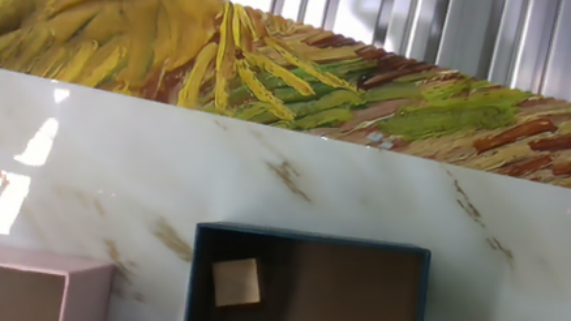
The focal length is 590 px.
The estimated width of the small pale wooden cube @ x=234, y=273 is three centimetres.
